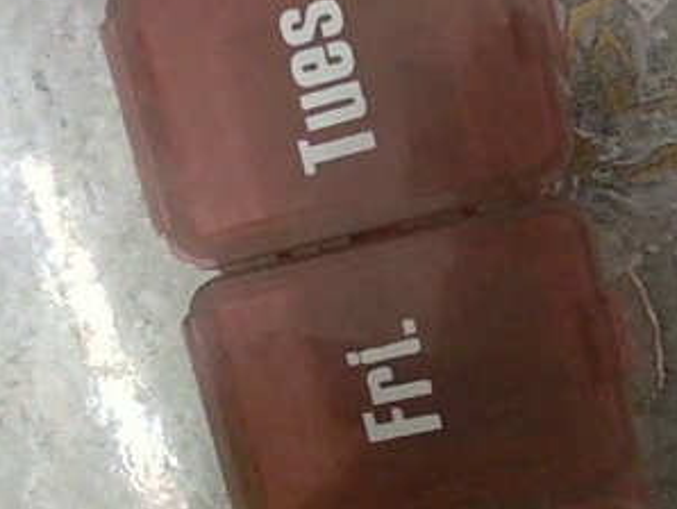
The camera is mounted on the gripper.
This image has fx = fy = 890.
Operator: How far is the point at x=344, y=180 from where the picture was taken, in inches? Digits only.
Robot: 3.2
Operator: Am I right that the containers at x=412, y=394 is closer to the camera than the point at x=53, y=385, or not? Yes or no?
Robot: Yes
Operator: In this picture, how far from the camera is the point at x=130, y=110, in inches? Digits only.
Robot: 3.3
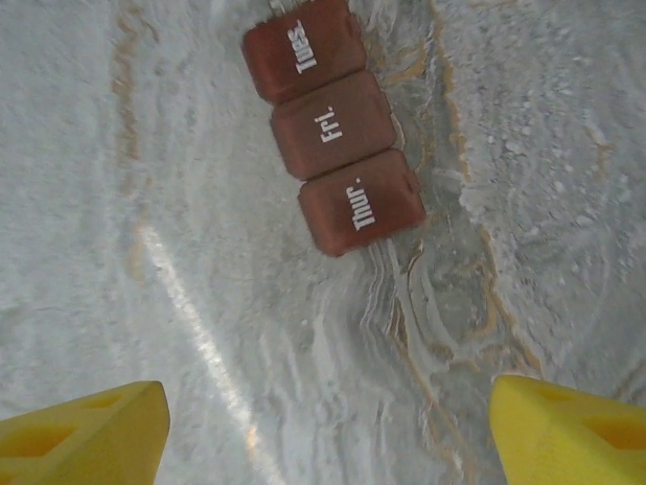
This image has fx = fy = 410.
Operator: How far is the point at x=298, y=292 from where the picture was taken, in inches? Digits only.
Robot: 6.6
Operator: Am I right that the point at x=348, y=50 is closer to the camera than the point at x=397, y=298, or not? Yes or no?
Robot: Yes
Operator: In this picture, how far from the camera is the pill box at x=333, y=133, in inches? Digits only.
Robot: 5.5
